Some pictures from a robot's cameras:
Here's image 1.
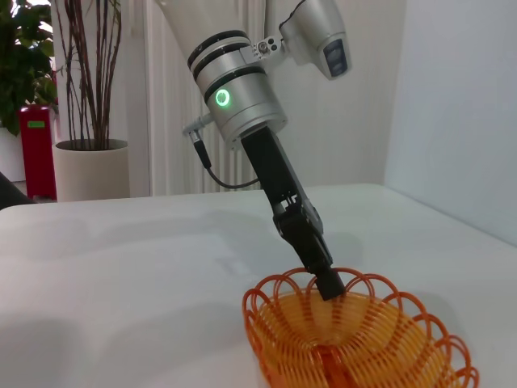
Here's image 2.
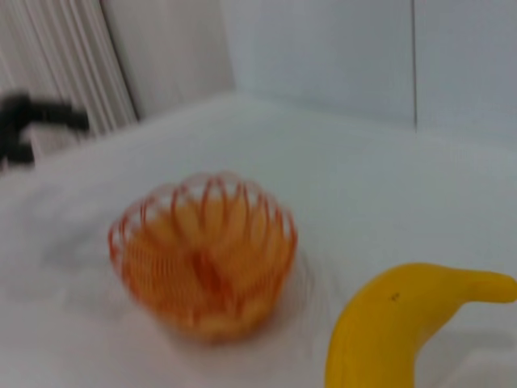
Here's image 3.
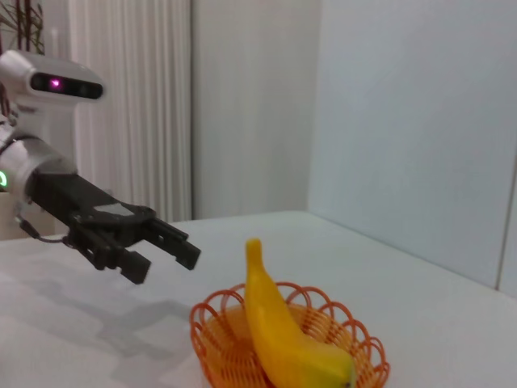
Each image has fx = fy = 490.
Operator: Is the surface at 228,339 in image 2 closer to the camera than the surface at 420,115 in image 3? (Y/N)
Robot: Y
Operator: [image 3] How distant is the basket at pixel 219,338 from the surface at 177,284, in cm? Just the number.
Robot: 16.7
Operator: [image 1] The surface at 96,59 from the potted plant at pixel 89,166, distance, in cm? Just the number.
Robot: 43.9
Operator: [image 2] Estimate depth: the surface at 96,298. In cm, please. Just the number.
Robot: 37.5
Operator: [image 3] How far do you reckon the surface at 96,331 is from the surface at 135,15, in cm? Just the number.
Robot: 144.5
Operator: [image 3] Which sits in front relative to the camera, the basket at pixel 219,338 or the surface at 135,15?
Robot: basket at pixel 219,338
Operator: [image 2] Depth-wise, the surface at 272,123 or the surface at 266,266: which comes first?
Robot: surface at 266,266
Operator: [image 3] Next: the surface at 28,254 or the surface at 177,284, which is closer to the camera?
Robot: surface at 177,284
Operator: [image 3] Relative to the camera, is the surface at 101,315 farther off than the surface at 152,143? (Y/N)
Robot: N
